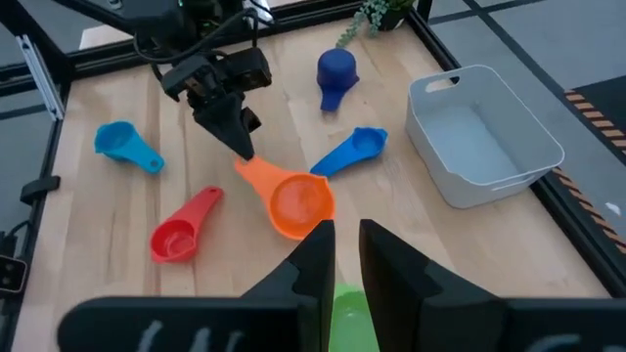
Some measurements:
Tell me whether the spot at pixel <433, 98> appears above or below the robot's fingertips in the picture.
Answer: In the picture, the spot at pixel <433, 98> is above the robot's fingertips.
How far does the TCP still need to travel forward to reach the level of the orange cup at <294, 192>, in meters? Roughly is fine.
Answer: Roughly 0.27 meters.
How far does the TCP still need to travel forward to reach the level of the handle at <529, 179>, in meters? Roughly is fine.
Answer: Roughly 0.28 meters.
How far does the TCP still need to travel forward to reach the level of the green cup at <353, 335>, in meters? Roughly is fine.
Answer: Roughly 0.18 meters.
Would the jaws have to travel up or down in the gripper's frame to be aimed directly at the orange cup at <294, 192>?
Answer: It's down.
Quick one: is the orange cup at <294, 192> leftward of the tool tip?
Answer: Yep
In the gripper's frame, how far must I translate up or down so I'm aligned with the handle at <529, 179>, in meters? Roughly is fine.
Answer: For the arm to point straight at the handle at <529, 179>, its up/down shift in the gripper frame is 0.09 meters down.
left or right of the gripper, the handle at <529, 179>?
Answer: Right for the handle at <529, 179>.
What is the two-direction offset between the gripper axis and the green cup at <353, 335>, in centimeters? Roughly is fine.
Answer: Shift 3 centimeters to the right and 25 centimeters down.
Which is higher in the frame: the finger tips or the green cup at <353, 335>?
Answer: In the frame, the finger tips appear higher than the green cup at <353, 335>.
